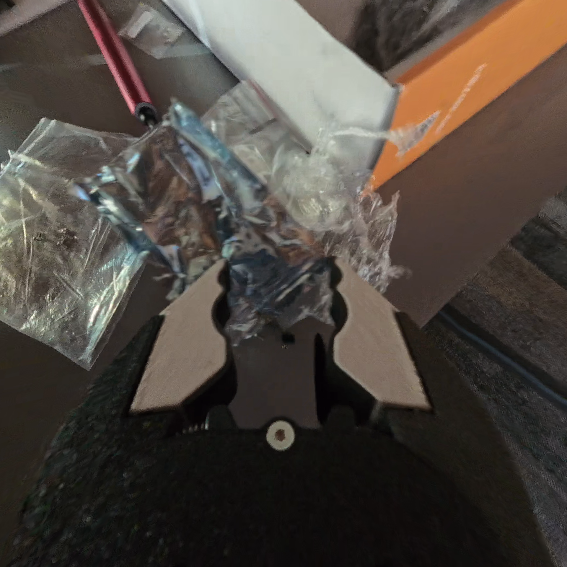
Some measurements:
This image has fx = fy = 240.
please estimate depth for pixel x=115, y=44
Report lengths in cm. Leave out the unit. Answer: 21.1
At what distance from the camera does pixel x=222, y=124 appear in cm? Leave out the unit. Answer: 18.7
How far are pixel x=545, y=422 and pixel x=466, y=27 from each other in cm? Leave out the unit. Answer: 109.5
